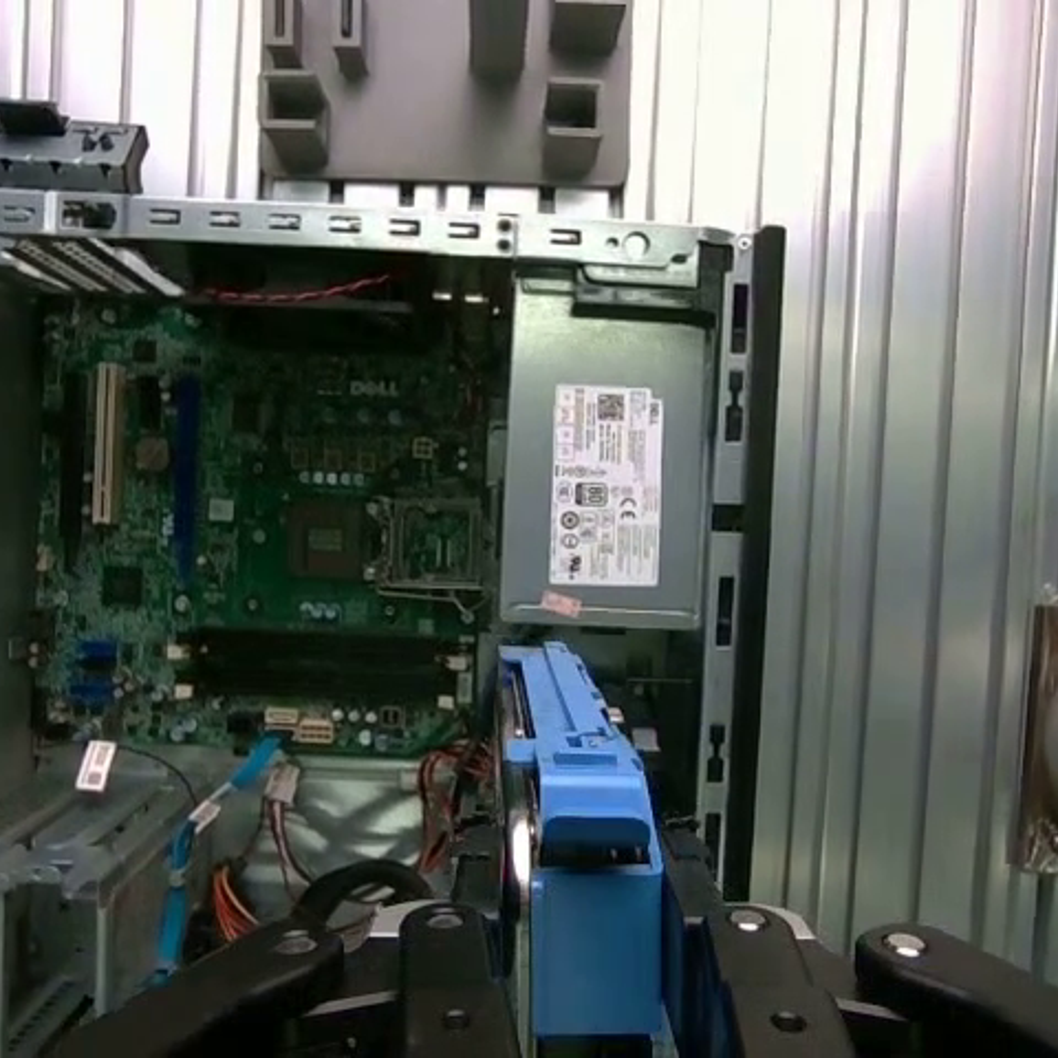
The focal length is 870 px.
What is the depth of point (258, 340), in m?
0.415
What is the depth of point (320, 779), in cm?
49.0
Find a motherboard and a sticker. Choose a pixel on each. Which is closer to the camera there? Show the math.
Motherboard: at (263, 556), depth ≈ 47.5 cm
Sticker: at (605, 501), depth ≈ 34.0 cm
Comparison: 34.0 < 47.5
Answer: sticker
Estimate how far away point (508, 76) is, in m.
0.485
